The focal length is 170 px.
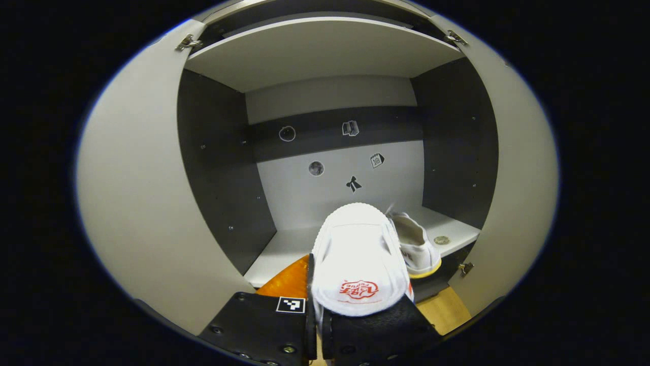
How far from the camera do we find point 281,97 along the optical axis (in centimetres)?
34.3

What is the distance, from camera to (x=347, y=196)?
1.433 ft

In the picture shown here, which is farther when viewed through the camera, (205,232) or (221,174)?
(221,174)

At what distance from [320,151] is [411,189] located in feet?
0.980

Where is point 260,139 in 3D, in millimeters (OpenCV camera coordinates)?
(-162, -134, 374)

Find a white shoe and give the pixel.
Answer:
(355, 238)

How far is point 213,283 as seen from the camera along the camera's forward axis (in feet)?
0.416

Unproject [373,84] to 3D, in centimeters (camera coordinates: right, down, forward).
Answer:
(13.3, -30.9, 34.5)

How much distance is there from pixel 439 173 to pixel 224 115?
51.9cm

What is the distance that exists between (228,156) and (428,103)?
49.2cm

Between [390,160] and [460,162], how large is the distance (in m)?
0.194

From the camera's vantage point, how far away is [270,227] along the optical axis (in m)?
0.420

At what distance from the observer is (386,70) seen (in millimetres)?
298

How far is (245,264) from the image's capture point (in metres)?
0.240

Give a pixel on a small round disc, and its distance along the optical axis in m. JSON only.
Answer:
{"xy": [442, 240], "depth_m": 0.239}

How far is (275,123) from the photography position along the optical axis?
36.5 cm

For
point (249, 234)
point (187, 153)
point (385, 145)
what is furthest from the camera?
point (385, 145)

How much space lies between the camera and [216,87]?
0.201m

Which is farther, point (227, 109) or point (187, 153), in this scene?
point (227, 109)
